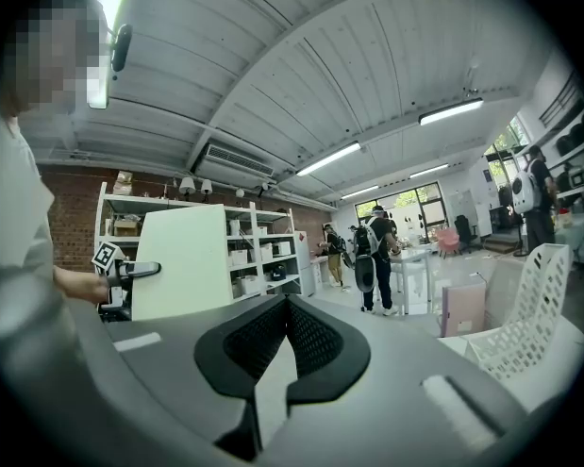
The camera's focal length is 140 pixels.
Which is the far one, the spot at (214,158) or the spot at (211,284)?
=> spot at (214,158)
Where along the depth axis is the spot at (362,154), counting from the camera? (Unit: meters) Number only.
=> 2.74
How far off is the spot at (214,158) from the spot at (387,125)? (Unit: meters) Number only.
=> 2.88
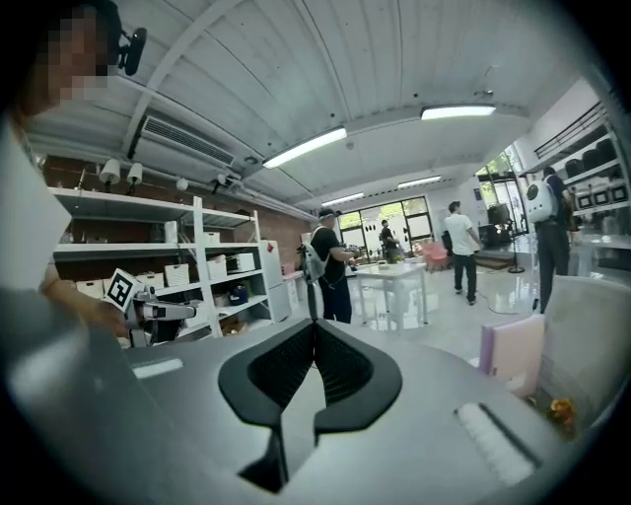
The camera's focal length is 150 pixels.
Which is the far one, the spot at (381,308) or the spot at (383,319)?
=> spot at (381,308)
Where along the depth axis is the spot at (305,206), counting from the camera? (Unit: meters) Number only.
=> 5.18
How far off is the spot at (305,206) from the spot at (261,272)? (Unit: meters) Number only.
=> 3.44
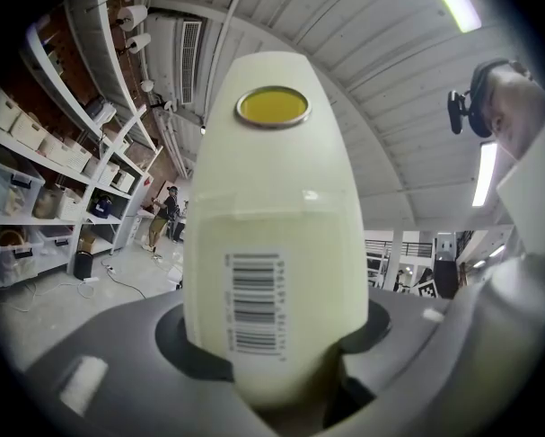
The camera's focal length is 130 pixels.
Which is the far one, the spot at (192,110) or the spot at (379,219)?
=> spot at (379,219)
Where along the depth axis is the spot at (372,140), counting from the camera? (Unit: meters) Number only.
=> 1.28
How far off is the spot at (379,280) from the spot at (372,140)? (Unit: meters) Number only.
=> 3.24
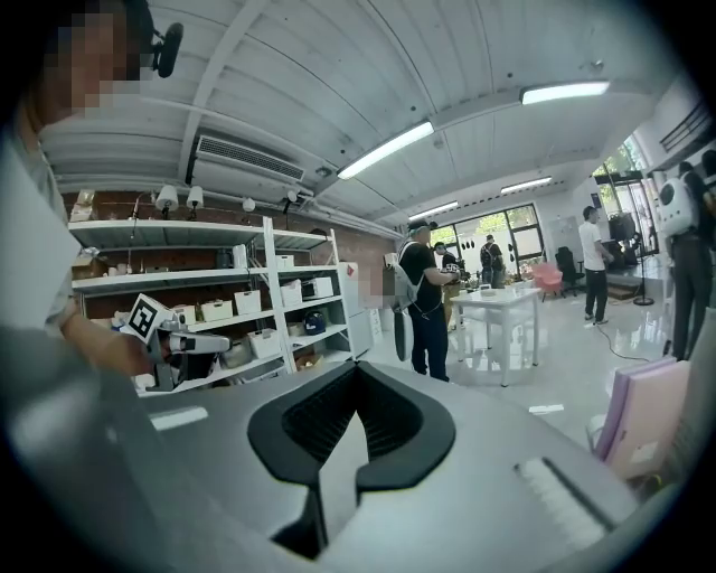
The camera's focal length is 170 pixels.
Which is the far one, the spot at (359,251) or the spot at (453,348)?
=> spot at (359,251)
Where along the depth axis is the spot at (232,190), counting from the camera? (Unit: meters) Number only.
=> 1.78
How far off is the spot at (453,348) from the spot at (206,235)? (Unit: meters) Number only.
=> 3.32
